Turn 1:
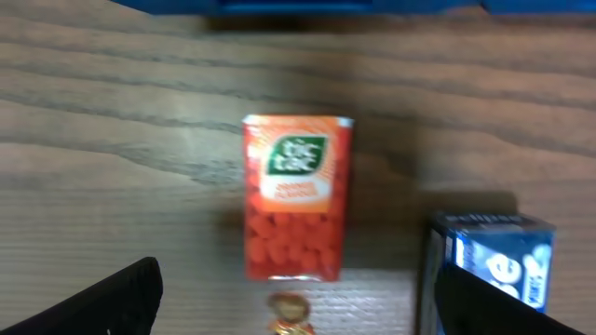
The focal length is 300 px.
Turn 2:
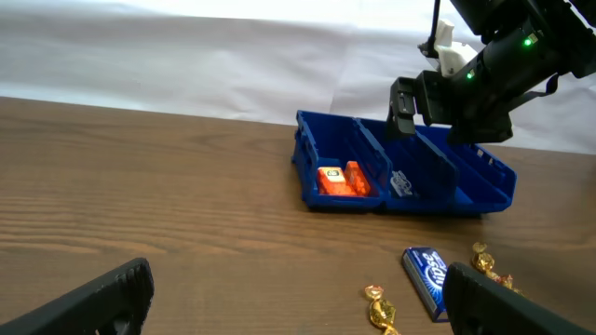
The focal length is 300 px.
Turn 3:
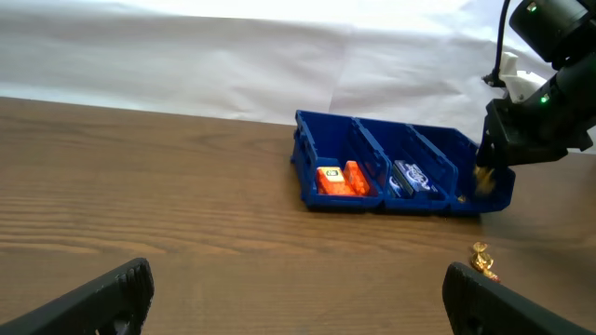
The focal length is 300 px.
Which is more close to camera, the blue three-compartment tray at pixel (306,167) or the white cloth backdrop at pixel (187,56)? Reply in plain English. The nearer one is the blue three-compartment tray.
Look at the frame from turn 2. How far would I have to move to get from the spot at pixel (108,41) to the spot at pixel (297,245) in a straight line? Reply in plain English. Approximately 0.467m.
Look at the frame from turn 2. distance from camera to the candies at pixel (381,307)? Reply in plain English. Depth: 0.280m.
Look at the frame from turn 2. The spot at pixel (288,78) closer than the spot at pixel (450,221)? No.
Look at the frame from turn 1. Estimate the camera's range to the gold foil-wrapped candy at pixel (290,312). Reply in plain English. Approximately 0.132m.
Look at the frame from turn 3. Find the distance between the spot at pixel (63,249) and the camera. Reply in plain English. It's 0.287m away.
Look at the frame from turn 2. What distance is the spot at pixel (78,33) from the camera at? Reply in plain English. Roughly 0.494m.
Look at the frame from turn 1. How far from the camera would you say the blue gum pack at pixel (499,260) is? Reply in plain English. Close to 0.104m.
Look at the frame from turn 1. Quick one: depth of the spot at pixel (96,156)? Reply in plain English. Approximately 0.124m.
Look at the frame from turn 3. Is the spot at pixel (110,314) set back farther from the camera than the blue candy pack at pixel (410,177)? No.
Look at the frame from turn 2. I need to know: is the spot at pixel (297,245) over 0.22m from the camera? Yes.
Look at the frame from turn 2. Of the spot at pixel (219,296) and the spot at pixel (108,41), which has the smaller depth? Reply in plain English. The spot at pixel (219,296) is nearer the lens.
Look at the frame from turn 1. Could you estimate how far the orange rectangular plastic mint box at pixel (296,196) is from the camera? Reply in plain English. It's about 0.110m away.
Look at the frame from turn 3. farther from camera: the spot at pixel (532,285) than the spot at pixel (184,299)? Yes.
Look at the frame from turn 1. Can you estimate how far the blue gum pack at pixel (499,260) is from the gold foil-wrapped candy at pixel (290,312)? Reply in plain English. Around 0.084m.
